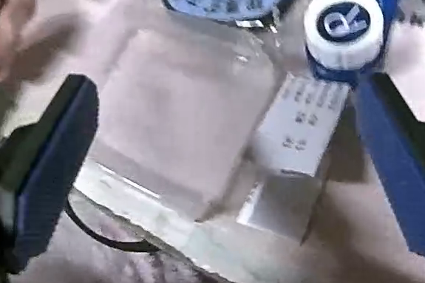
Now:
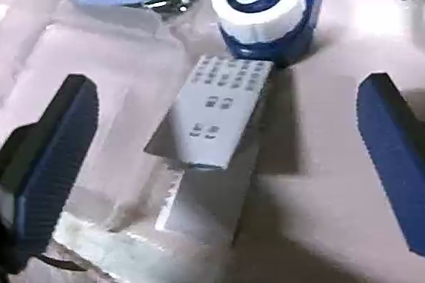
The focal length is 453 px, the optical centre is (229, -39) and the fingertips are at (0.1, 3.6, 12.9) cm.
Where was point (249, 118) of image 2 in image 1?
[331, 134]
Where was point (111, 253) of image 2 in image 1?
[194, 239]
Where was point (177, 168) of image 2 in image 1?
[261, 172]
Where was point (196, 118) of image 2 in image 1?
[287, 131]
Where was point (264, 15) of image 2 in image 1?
[349, 46]
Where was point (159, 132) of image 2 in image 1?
[249, 140]
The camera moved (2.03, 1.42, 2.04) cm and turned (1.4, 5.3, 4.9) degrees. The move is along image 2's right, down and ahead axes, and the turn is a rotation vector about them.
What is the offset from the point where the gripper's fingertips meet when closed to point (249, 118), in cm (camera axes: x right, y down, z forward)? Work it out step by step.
Same point in image 1: (331, 134)
Lens distortion: too large to triangulate
Depth ≈ 12.4 cm
Right of the camera ≈ 0.6 cm
Down from the camera ≈ 4.5 cm
From the fingertips = (right, down, depth) − fingertips = (0.6, 4.5, 12.4) − (0.1, 3.6, 12.9) = (0.5, 0.9, -0.5) cm
Would the fingertips close on that exact spot? yes
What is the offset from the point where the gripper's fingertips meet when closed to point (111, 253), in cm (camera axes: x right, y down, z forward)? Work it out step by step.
Same point in image 1: (194, 239)
Lens distortion: too large to triangulate
Depth ≈ 11.7 cm
Right of the camera ≈ -3.7 cm
Down from the camera ≈ 9.1 cm
From the fingertips = (right, down, depth) − fingertips = (-3.7, 9.1, 11.7) − (0.1, 3.6, 12.9) = (-3.8, 5.5, -1.2) cm
Would the fingertips close on that exact spot? no
